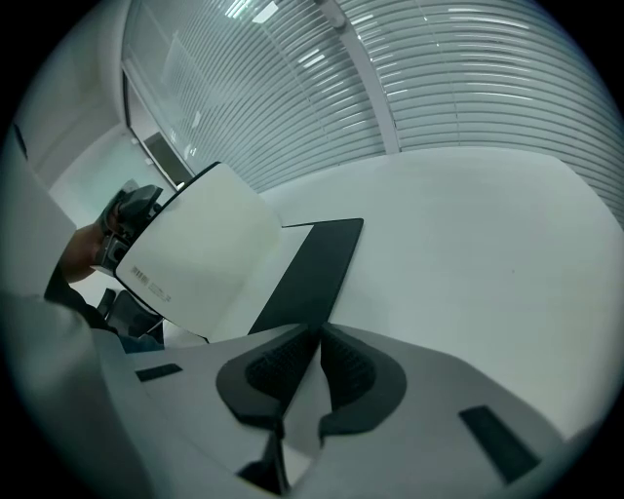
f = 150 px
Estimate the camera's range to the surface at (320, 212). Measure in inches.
Its depth is about 10in.
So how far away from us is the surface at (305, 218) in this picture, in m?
Roughly 0.26m from the viewpoint.
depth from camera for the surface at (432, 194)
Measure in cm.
Approximately 16cm.
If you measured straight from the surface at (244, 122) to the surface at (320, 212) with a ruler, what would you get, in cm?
Around 49cm.
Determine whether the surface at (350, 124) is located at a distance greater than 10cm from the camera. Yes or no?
yes
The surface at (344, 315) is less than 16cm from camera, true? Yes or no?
yes
